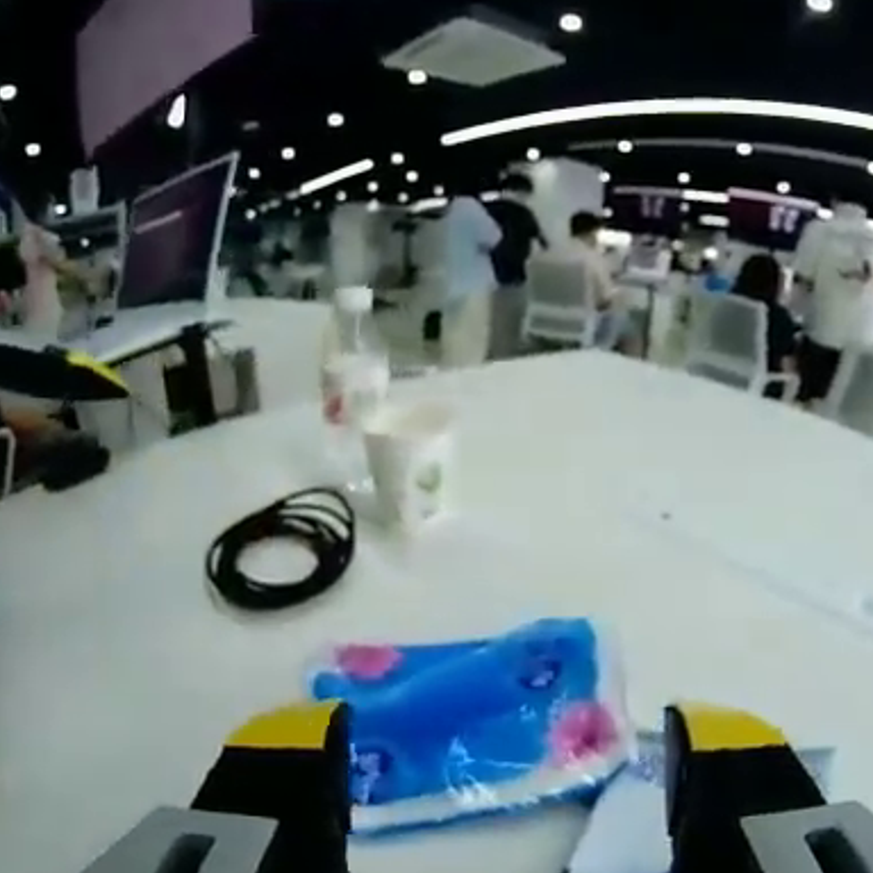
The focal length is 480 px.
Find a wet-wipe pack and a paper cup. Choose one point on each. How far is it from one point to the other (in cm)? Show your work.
Wet-wipe pack: pixel (496, 724), depth ≈ 19.4 cm
Paper cup: pixel (410, 437), depth ≈ 32.2 cm
Gap across the image ≈ 15.2 cm
Depth gap = 32.2 - 19.4 = 12.8 cm
Total distance = sqrt(gap across the image^2 + depth gap^2) = sqrt(15.2^2 + 12.8^2) = 19.9 cm
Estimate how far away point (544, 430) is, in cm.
56.5
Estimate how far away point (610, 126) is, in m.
3.881
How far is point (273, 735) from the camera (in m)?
0.083
